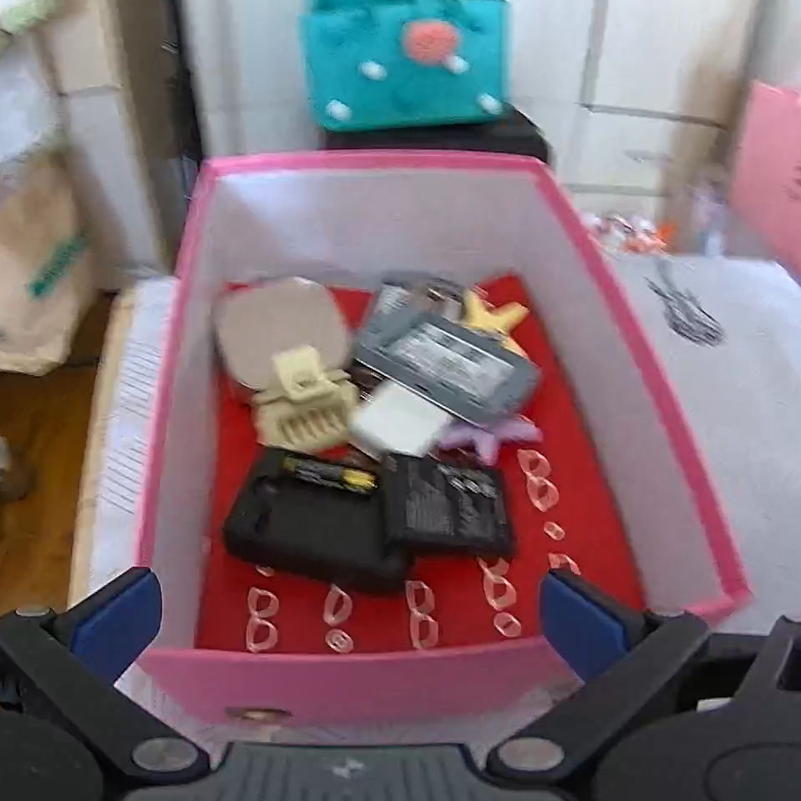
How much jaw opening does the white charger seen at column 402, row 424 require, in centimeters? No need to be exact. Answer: 4cm
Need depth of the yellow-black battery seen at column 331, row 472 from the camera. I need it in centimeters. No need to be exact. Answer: 30cm
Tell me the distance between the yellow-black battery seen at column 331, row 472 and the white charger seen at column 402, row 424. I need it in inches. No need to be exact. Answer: 2in
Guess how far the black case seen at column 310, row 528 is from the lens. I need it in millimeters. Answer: 288mm
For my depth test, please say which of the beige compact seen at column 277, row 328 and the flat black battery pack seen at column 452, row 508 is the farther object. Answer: The beige compact
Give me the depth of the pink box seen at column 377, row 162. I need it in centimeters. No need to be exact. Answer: 35cm
